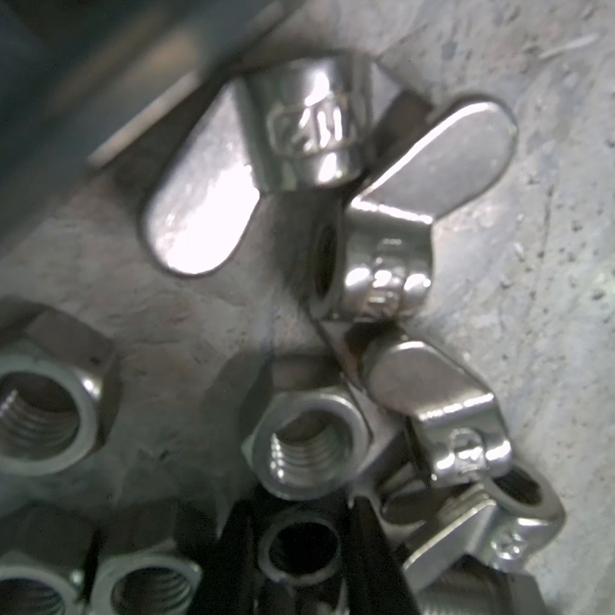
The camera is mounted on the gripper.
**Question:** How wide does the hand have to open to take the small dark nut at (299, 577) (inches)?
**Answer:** 0.6 inches.

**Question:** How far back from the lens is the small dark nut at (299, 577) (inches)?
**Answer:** 2.7 inches.

